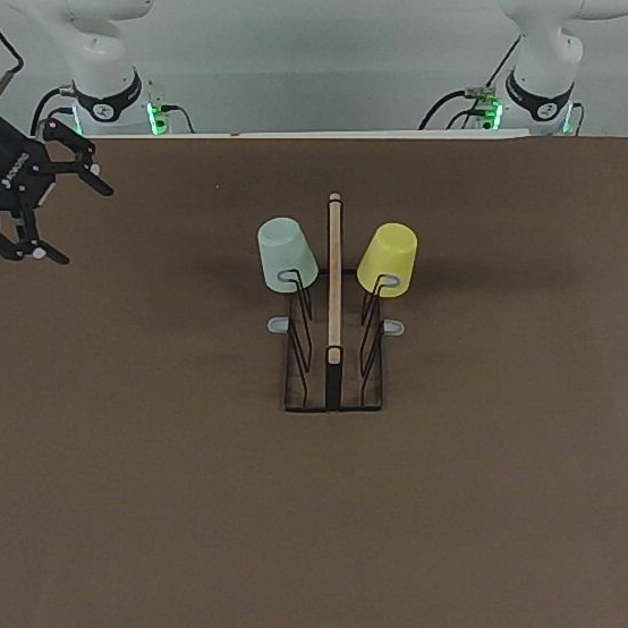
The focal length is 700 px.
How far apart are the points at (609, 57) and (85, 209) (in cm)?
147.7
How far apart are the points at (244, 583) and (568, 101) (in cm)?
100.8
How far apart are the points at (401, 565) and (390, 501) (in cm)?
7.6
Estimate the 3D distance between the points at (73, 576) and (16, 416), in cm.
23.0
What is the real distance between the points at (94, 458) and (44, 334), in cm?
21.1
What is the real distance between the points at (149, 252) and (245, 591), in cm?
52.7
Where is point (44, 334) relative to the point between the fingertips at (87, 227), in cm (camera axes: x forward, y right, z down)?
22.5, -14.0, 14.1
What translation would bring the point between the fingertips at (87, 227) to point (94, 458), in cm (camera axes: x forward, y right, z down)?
12.1, -3.3, 29.1
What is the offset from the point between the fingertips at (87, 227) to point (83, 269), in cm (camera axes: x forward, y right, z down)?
29.5, -10.9, 4.6
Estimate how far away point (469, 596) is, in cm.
80.9
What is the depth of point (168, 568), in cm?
82.4
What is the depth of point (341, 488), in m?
0.882
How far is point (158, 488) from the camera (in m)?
0.877
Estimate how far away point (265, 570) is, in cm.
82.2
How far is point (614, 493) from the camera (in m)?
0.882
